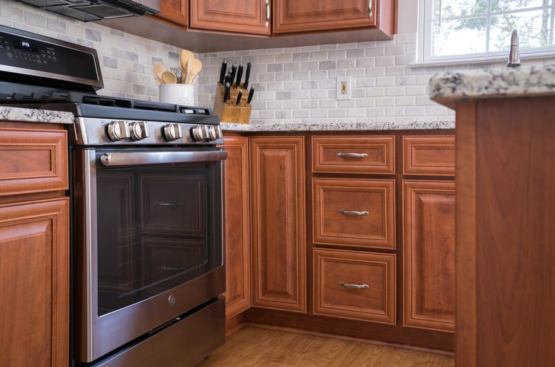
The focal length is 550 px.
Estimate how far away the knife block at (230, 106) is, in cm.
277.9
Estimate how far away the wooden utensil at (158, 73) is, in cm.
258.6
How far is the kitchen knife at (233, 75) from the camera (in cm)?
278.5
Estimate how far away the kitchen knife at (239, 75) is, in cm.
275.1
